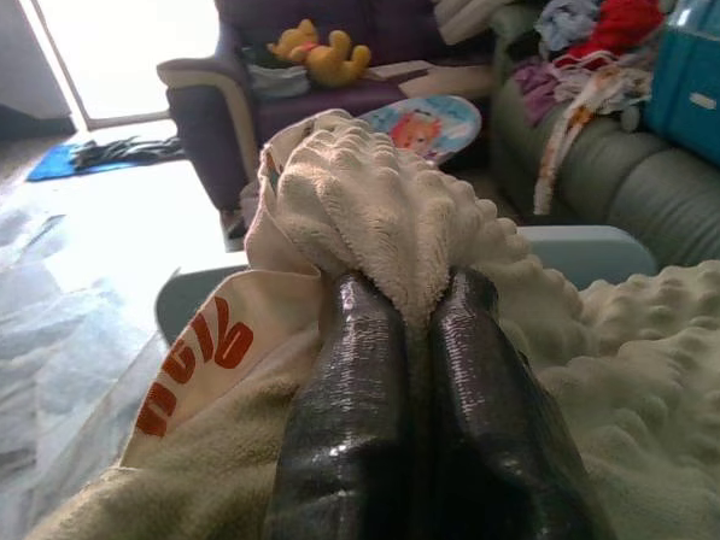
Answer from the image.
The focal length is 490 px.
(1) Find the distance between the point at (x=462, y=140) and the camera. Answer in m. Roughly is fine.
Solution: 1.20 m
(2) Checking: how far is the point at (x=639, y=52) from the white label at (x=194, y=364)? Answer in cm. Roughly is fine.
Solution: 120 cm
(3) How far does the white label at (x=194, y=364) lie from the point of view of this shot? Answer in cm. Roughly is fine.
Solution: 10 cm
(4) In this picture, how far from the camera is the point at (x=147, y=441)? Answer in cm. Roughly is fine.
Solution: 9 cm
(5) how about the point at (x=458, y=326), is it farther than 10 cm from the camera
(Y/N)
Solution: N
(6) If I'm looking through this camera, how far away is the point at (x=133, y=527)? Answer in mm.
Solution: 61 mm
